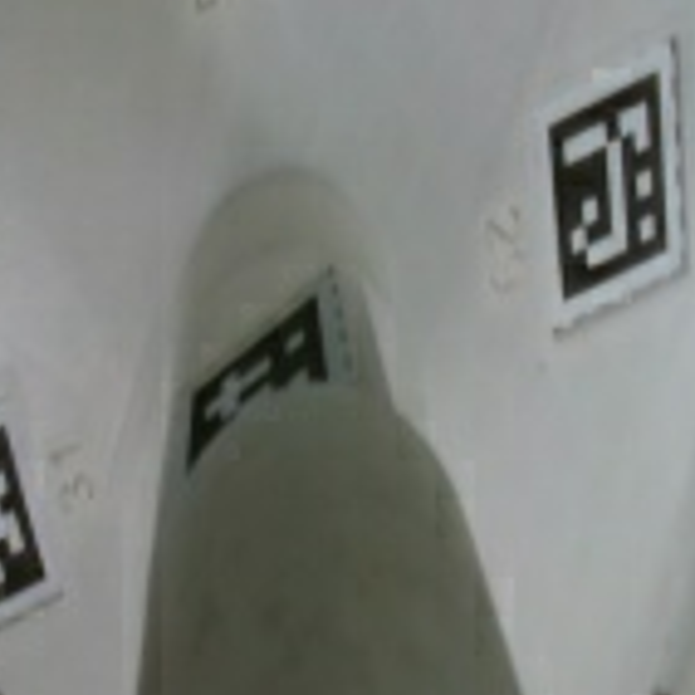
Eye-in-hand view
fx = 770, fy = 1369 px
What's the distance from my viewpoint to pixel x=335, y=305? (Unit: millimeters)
116mm.

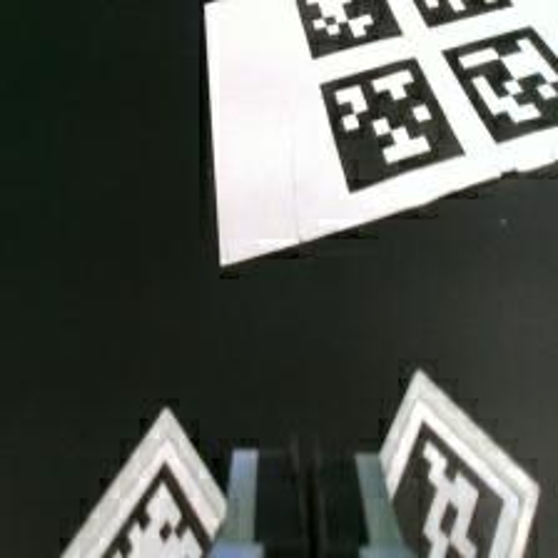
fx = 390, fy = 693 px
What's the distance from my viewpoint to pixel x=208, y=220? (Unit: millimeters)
153mm.

